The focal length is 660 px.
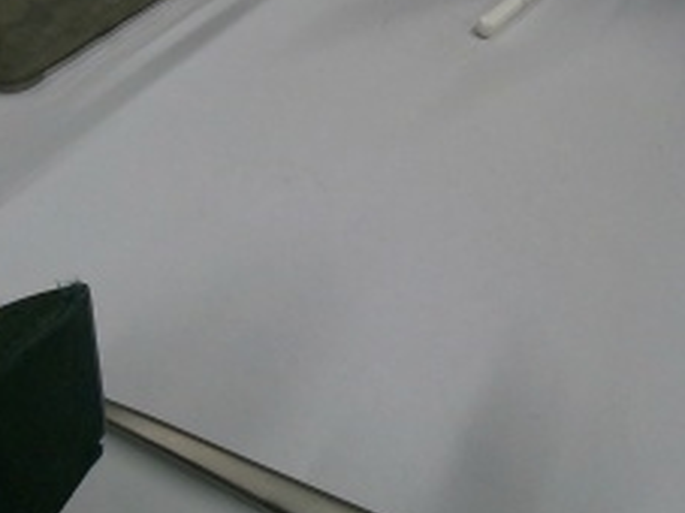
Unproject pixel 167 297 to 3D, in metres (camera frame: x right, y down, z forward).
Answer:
(-0.047, 0.011, 0.177)

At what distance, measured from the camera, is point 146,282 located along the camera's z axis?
179 millimetres

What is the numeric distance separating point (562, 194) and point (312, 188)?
8.4 cm

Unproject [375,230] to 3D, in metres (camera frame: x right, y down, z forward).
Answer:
(0.010, -0.008, 0.200)

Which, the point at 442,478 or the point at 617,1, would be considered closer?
the point at 442,478

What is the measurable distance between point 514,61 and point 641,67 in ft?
0.183

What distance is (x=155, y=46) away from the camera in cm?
24.7

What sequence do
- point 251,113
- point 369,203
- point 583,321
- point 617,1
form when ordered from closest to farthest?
point 583,321
point 369,203
point 251,113
point 617,1

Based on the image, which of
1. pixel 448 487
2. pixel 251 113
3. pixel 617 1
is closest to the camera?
pixel 448 487

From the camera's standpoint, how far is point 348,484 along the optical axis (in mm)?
149

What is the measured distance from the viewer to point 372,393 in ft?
0.539

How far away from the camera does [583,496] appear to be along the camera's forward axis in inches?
5.99

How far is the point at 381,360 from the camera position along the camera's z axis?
170 mm

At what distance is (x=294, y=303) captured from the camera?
17.9 centimetres

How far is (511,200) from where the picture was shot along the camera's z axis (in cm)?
21.4

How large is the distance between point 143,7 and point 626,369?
0.216 metres

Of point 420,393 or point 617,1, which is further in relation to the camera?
point 617,1

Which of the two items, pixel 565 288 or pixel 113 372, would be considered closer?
pixel 113 372

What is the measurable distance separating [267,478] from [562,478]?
0.230 ft

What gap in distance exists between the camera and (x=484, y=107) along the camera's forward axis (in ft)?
0.802

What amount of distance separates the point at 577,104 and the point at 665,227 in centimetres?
6.5

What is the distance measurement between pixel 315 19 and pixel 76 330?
21.8 centimetres

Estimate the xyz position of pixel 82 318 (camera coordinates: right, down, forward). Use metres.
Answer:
(-0.032, 0.008, 0.082)
